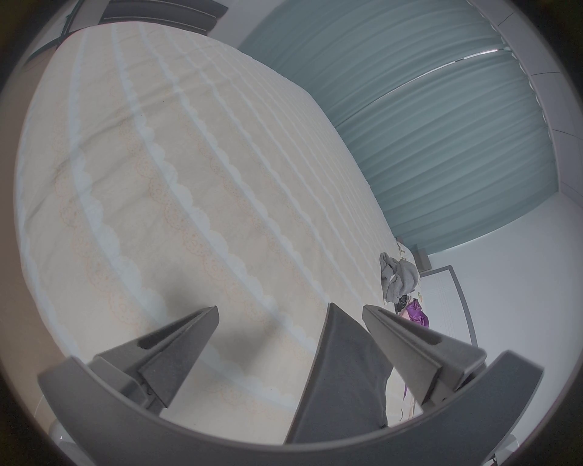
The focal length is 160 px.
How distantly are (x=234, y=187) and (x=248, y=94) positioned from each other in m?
0.287

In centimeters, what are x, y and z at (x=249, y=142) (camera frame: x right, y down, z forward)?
(-6.7, -14.6, 22.8)

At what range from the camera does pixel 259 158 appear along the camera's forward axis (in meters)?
0.231

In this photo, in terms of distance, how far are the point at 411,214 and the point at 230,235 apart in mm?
1783

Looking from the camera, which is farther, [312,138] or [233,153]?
[312,138]

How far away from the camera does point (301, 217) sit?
258mm

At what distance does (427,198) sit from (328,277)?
1.641 m

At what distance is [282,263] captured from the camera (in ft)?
0.636

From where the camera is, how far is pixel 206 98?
7.35 inches

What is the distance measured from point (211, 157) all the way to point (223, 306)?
166mm

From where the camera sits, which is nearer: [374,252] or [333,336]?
[333,336]

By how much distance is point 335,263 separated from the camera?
0.291m

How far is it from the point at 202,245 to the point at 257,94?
40.3cm

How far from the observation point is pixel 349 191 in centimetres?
55.4

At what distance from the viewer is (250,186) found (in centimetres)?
19.9

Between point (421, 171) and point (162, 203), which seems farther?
point (421, 171)

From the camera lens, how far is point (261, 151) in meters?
0.242

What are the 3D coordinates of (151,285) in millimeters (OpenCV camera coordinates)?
(-102, 38, 88)

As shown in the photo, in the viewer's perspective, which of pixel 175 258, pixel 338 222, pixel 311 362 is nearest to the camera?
pixel 175 258

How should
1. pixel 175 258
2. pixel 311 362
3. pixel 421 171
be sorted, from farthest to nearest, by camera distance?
pixel 421 171 → pixel 311 362 → pixel 175 258

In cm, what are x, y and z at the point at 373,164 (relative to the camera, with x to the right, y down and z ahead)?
(78.3, -64.6, 131.4)

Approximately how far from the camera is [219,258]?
13.8 centimetres

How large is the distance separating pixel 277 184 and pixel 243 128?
0.383ft
